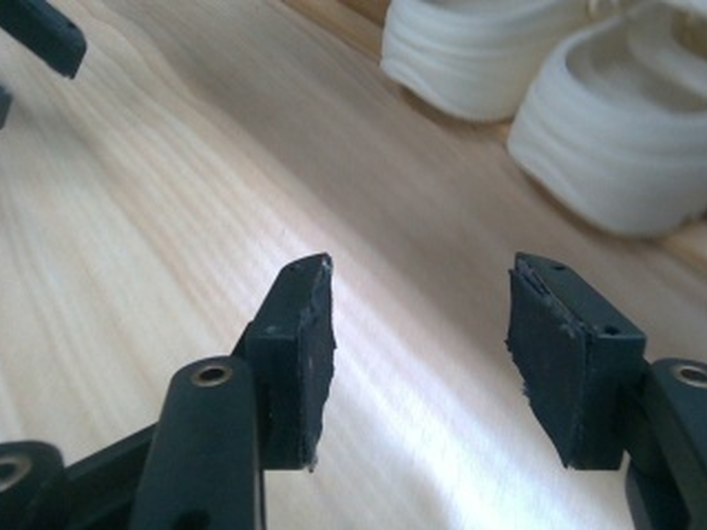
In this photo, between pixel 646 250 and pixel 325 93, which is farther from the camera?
pixel 325 93

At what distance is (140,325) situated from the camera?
18.9cm

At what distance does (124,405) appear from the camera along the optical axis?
0.170 meters

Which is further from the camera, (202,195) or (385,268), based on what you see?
(202,195)

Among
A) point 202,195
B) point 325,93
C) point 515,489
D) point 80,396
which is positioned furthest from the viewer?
point 325,93

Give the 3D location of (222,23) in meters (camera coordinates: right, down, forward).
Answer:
(-0.090, -0.167, 0.336)

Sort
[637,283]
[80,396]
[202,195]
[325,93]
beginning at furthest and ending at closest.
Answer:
[325,93] → [202,195] → [637,283] → [80,396]

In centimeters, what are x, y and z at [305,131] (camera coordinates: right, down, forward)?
(-2.5, -7.2, 26.2)

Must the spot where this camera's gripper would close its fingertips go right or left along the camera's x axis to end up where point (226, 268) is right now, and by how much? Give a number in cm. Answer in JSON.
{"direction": "left", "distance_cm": 6.8}

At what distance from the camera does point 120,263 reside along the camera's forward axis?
0.683ft

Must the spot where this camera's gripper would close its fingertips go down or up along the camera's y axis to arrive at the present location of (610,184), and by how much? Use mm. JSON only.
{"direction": "up", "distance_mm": 40}

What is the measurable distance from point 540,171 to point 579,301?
0.151 meters

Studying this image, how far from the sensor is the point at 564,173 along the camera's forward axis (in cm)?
20.3

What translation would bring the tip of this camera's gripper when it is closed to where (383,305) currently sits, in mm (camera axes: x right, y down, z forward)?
(-3, 10, 80)

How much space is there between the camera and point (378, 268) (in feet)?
0.667

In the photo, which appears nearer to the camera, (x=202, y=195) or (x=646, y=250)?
(x=646, y=250)

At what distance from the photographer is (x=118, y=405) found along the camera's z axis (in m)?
0.170

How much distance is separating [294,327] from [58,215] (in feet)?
0.654

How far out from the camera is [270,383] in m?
0.074

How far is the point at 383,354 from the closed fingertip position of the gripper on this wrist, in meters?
0.072

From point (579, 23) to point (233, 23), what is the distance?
0.227 metres

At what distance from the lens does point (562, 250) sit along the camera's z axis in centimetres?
20.7

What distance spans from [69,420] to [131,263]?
0.220ft

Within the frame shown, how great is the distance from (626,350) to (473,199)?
0.166 m

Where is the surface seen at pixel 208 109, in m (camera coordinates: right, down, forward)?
(-0.081, -0.088, 0.274)

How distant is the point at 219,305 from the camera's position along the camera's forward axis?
0.194 meters

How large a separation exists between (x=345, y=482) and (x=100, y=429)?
0.276 ft
